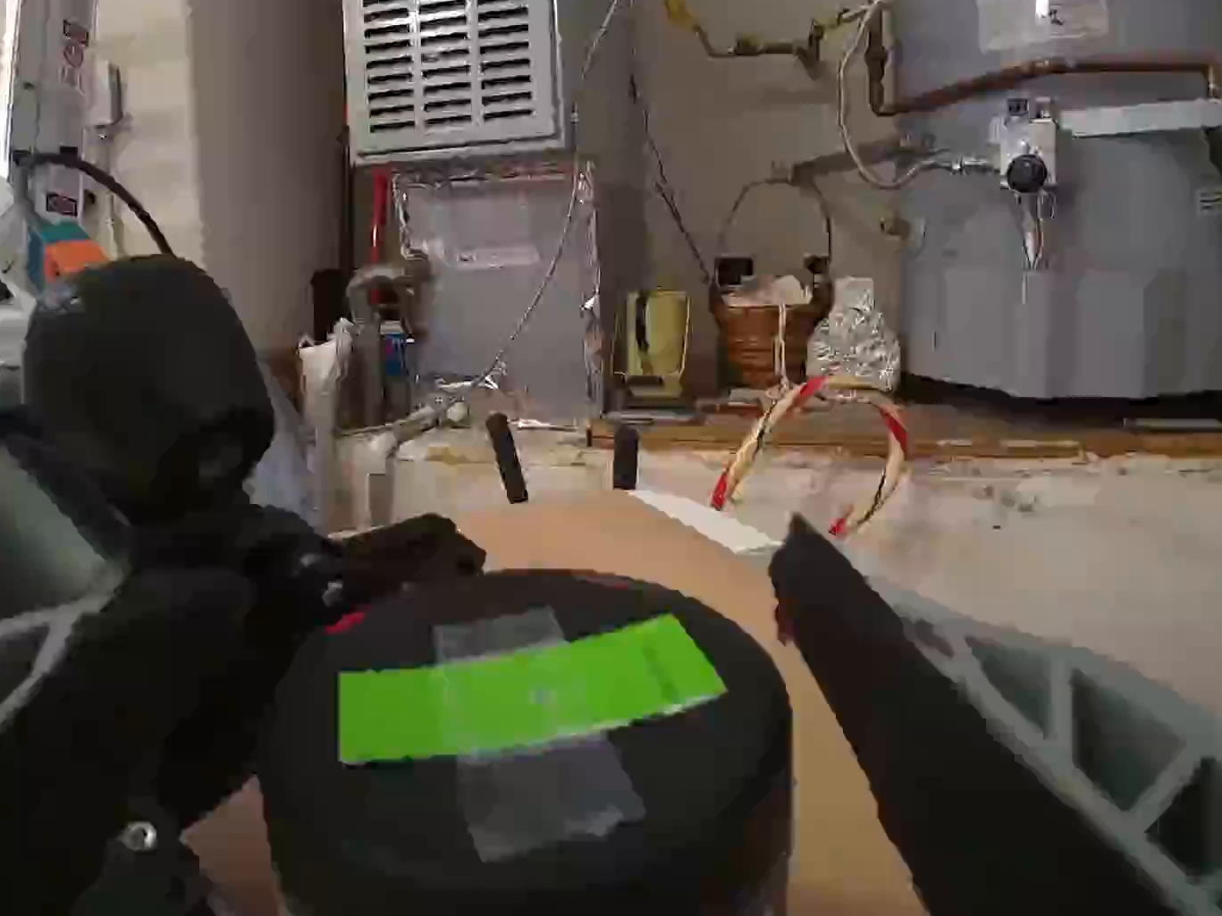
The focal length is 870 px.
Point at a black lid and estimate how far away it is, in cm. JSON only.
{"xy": [383, 870], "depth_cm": 8.5}
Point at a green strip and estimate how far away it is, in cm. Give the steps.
Location: (628, 674)
Endpoints: (338, 727), (709, 660)
Size in the image = sqrt((709 - 338)**2 + (727 - 660)**2) = 377 px
True size ~ 5.0 cm
Distance = focal length * true size / size in the image = 870 * 5.0 / 377 = 11.5 cm
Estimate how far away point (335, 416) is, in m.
1.49
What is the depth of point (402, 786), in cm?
9.7
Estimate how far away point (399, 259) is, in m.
1.55
